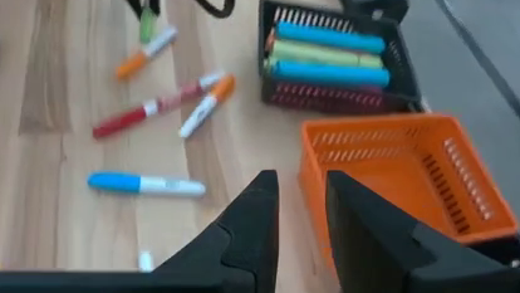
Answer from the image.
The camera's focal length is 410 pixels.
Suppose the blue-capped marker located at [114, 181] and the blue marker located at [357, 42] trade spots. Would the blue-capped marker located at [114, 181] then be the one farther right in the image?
Yes
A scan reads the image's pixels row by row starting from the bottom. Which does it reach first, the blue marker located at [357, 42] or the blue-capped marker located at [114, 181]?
The blue-capped marker
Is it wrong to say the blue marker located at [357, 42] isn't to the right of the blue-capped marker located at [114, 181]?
Yes
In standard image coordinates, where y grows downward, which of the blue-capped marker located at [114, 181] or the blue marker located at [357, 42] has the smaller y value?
The blue marker
